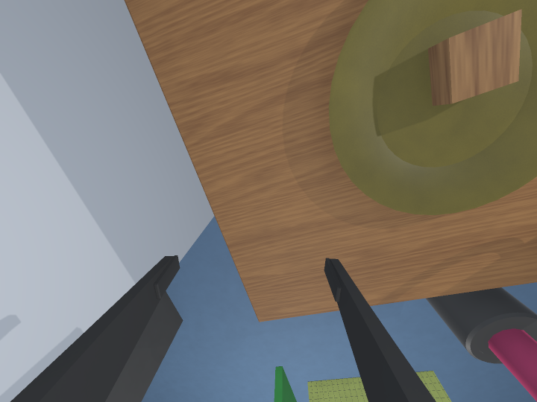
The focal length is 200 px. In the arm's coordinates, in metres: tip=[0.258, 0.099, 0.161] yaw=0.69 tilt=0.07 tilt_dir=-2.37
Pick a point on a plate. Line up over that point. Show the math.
Plate: pixel (421, 135)
Going straight down, the gripper lands at: (267, 197)
Error right in the image ≈ 0.143 m
Error up in the image ≈ 0.068 m
Image right, in the arm's axes = (cos(yaw), sin(yaw)) = (cos(0.69), sin(0.69)) = (0.771, 0.637)
Image up, in the arm's axes = (-sin(yaw), cos(yaw)) = (-0.637, 0.771)
Move = error right · image right + error up · image up = 0.143 · (0.771, 0.637) + 0.068 · (-0.637, 0.771) = (0.067, 0.144) m
Goal = tip + move = (0.258, 0.099) + (0.067, 0.144) = (0.325, 0.243) m
Length of the move = √(0.067² + 0.144²) = 0.159 m
Lined up before the move (within 0.02 m)? 0.159 ≥ 0.02, so no
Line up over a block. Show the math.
Block: pixel (476, 60)
Going straight down, the gripper lands at: (267, 197)
Error right in the image ≈ 0.153 m
Error up in the image ≈ 0.121 m
Image right, in the arm's axes = (cos(yaw), sin(yaw)) = (cos(0.69), sin(0.69)) = (0.771, 0.637)
Image up, in the arm's axes = (-sin(yaw), cos(yaw)) = (-0.637, 0.771)
Move = error right · image right + error up · image up = 0.153 · (0.771, 0.637) + 0.121 · (-0.637, 0.771) = (0.041, 0.191) m
Goal = tip + move = (0.258, 0.099) + (0.041, 0.191) = (0.299, 0.290) m
Length of the move = √(0.041² + 0.191²) = 0.195 m
Lined up before the move (within 0.02 m)? 0.195 ≥ 0.02, so no
